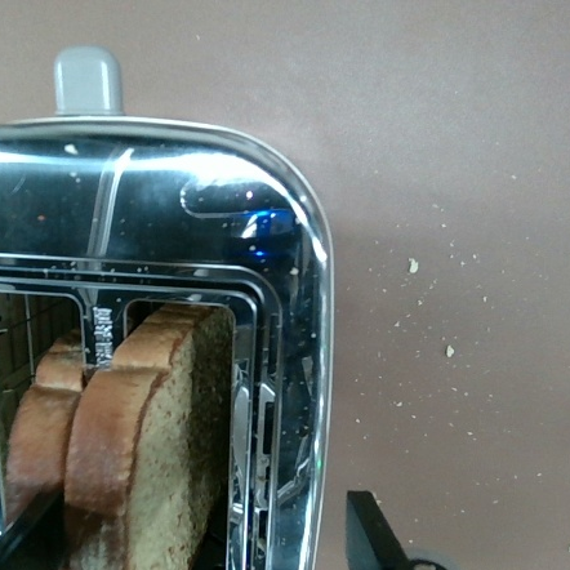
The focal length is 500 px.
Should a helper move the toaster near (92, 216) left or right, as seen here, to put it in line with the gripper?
right
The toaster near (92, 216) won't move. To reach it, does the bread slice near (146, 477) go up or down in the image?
up
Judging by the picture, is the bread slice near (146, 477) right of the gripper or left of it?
left
